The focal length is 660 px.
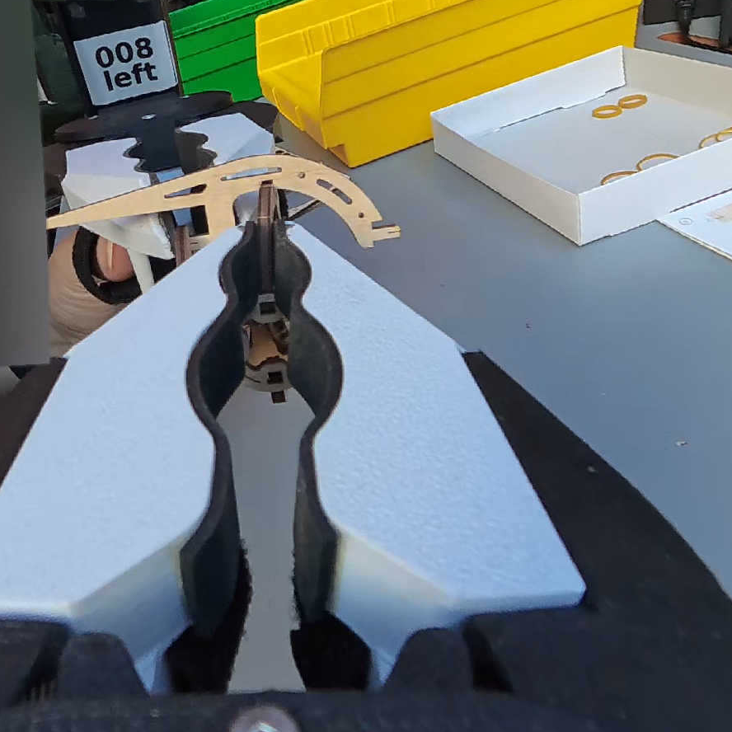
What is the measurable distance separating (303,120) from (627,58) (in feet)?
0.85

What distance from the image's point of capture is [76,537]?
0.07 m

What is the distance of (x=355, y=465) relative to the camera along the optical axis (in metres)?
0.08

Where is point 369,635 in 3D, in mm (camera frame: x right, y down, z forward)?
(0, 29, 79)

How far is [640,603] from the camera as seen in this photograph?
72 millimetres

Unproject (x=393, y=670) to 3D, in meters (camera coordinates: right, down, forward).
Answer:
(0.002, 0.027, 0.066)

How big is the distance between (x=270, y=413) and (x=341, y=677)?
133 mm

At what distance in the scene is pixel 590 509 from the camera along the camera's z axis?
80mm

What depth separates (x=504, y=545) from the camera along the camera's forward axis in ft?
0.24

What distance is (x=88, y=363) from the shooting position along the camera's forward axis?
0.09 meters

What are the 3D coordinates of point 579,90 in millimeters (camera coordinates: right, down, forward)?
(167, -225, 539)

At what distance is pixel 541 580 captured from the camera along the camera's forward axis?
72 mm

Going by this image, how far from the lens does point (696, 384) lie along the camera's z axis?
0.30 metres

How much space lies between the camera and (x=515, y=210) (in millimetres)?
436
